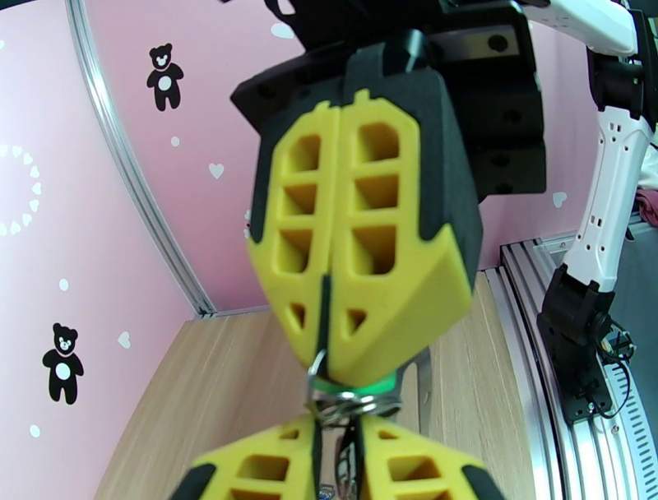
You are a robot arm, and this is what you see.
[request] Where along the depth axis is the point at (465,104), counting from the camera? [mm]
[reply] 90
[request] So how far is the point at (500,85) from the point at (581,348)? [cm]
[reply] 39.4
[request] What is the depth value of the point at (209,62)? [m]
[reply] 0.536
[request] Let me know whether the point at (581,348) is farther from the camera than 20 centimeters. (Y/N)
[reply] Y.
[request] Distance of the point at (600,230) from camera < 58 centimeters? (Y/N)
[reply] Y.
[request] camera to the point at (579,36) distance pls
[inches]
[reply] 6.6
